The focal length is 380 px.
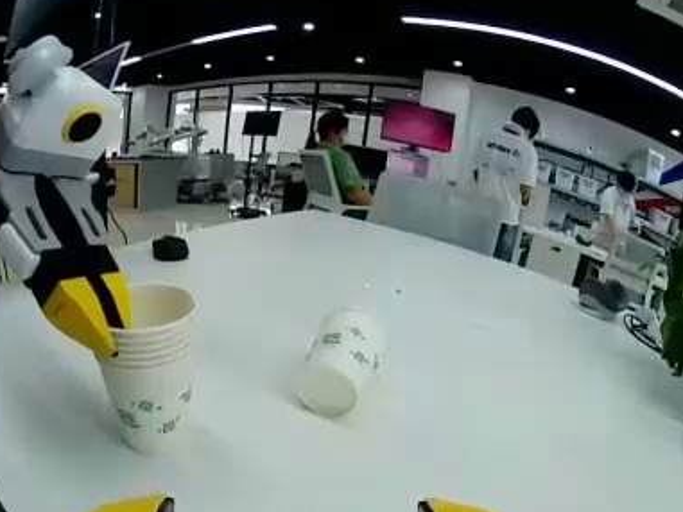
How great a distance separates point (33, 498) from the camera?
144mm

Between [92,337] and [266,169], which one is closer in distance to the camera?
[92,337]

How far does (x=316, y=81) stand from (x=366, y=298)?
18.029ft

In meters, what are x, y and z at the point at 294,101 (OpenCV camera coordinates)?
(-0.631, -2.376, 5.389)

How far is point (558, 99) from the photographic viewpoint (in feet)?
13.543

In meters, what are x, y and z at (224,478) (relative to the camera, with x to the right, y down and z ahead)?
(-0.077, 0.151, 0.216)

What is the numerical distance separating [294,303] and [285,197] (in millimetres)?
3894

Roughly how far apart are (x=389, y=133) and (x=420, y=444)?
2967 mm

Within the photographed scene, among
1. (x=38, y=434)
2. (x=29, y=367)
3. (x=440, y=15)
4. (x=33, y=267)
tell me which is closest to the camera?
(x=33, y=267)

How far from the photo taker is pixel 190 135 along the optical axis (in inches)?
201.50

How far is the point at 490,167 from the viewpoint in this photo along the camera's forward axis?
2258mm

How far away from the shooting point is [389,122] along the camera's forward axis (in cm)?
297.4

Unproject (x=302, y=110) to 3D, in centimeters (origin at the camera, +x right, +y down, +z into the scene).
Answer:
(-52.8, -222.1, 540.0)

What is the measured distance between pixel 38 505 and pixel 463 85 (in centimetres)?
534.0

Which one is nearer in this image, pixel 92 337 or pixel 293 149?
pixel 92 337

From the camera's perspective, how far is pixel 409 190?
1278 millimetres

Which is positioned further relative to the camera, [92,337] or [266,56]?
[266,56]

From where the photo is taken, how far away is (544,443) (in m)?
0.306

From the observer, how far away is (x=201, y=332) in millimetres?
410

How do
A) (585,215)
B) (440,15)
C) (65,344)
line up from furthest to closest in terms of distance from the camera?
(585,215)
(440,15)
(65,344)

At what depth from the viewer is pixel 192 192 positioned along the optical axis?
16.878ft

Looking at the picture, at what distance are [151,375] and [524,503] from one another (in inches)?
11.50

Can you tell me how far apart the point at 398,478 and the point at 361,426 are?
0.063m
